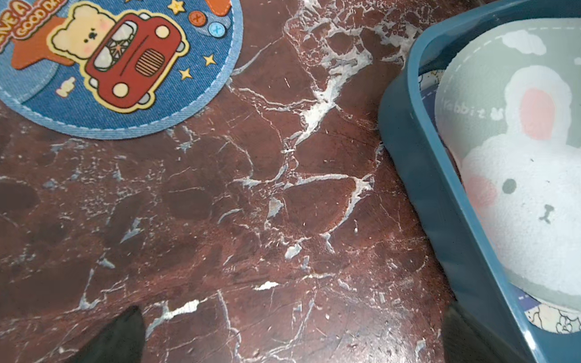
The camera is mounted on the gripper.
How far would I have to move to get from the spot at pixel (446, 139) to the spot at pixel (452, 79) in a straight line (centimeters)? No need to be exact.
4 centimeters.

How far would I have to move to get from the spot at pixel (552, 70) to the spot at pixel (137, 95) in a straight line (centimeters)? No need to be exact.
28 centimeters.

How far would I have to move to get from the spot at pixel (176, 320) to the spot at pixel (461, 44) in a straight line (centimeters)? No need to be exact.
28 centimeters.

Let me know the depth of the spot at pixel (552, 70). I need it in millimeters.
193 millimeters.

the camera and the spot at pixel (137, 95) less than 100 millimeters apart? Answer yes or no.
No.

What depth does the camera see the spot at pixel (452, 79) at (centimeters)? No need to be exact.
21 centimeters.

